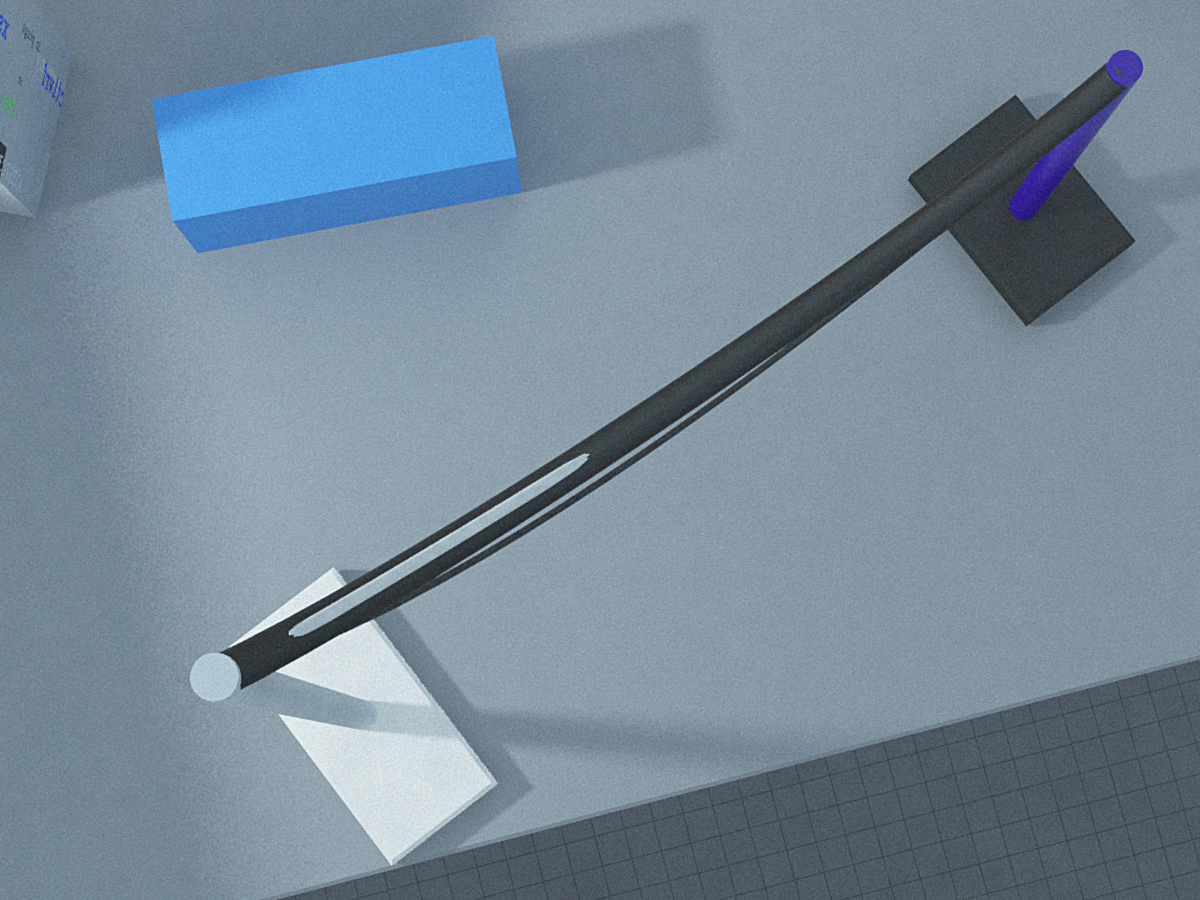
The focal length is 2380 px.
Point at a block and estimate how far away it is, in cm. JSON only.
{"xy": [337, 145], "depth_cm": 110.6}
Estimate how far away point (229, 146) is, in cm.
110.6
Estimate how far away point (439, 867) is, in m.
1.950
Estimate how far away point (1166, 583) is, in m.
1.145
